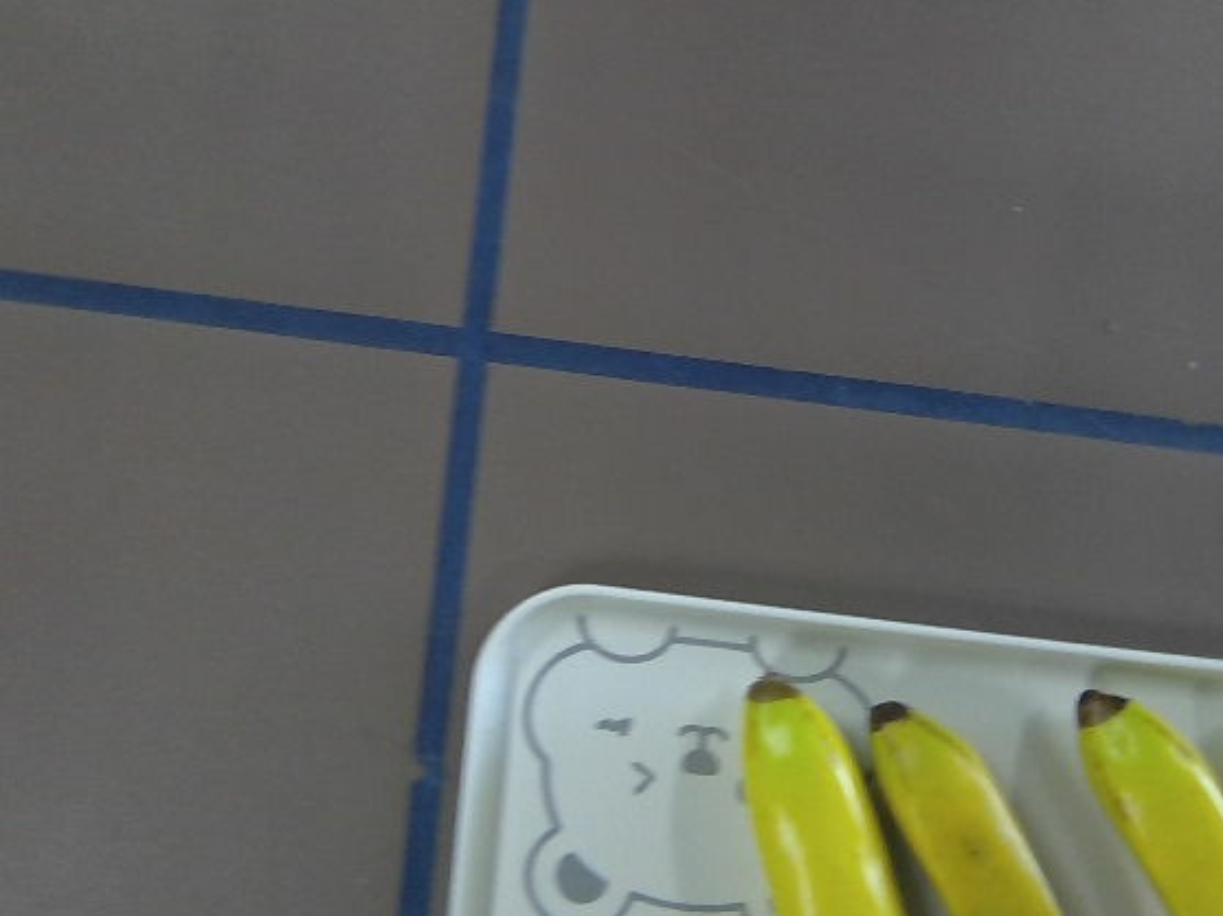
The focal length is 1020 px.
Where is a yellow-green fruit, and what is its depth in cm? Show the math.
Location: (938, 789)
Endpoints: (915, 850), (1005, 800)
Size in the image = √((1005 − 915)² + (850 − 800)²) = 103 px
True size ≈ 3.0 cm
Distance from the camera = focal length × true size ÷ size in the image = 1020 × 3.0 ÷ 103 = 29.7 cm
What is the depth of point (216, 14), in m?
0.335
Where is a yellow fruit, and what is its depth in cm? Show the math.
Location: (822, 844)
Endpoints: (755, 826), (867, 796)
Size in the image = √((867 − 755)² + (826 − 796)²) = 116 px
True size ≈ 3.4 cm
Distance from the camera = focal length × true size ÷ size in the image = 1020 × 3.4 ÷ 116 = 29.9 cm
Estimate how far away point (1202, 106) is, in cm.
34.5
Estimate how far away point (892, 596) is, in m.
0.333
